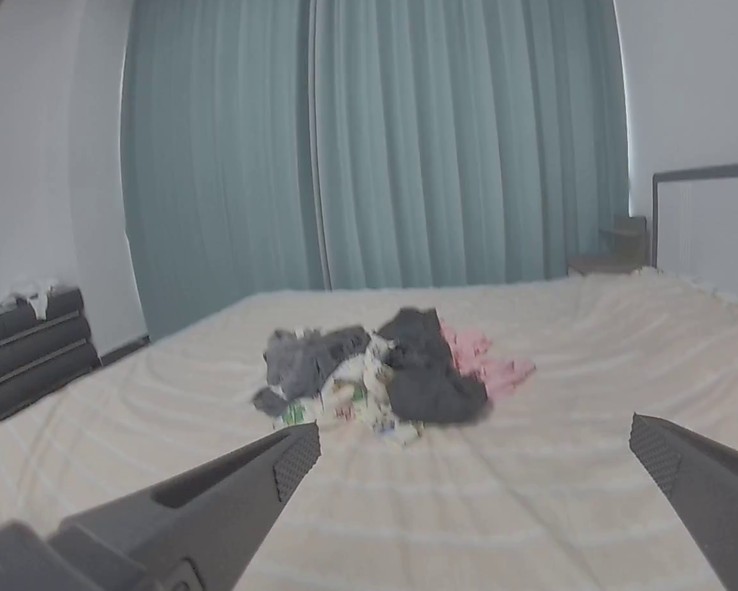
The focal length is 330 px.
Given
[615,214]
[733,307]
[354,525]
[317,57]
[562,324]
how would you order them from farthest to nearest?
[317,57], [615,214], [562,324], [733,307], [354,525]

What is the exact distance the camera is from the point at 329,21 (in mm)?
1545

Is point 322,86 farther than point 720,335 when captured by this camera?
Yes

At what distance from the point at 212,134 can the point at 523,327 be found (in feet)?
6.876

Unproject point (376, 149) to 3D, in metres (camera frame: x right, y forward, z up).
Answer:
(0.014, 1.655, 0.752)

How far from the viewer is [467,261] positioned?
169.0 cm

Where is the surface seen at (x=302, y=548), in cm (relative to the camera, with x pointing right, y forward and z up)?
(-9.8, 37.4, -30.9)

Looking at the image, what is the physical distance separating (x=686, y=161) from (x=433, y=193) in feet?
3.903

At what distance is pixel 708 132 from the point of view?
0.642 metres

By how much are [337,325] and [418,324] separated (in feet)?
1.480

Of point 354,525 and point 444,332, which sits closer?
point 354,525

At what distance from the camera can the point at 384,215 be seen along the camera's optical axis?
1.739 meters

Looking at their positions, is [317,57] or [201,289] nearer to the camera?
[317,57]

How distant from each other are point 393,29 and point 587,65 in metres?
1.060

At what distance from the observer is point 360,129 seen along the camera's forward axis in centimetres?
165.7

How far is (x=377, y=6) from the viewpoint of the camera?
144.2cm

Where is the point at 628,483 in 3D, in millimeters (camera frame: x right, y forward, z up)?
(315, 317, -260)

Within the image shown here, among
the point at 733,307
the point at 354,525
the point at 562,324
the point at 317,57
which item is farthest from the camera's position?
the point at 317,57

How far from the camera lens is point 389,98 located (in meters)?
1.573

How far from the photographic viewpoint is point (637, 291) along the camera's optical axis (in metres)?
0.746

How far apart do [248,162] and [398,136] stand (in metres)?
0.921

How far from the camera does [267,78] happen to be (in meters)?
1.732

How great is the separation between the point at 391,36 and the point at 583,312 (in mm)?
1659
